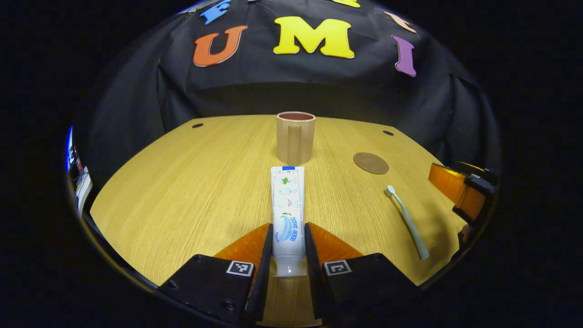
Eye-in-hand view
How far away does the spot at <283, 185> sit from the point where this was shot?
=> Close to 13.8 centimetres.
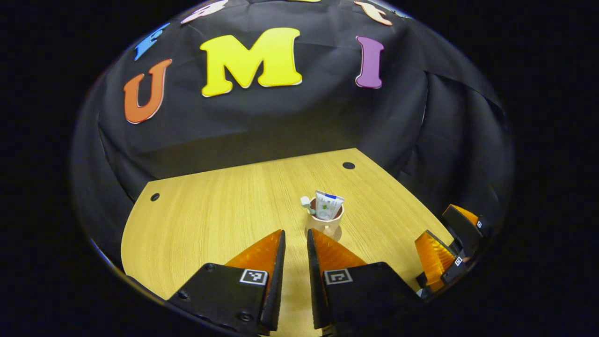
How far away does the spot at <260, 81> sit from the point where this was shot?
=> Close to 35.4 centimetres.
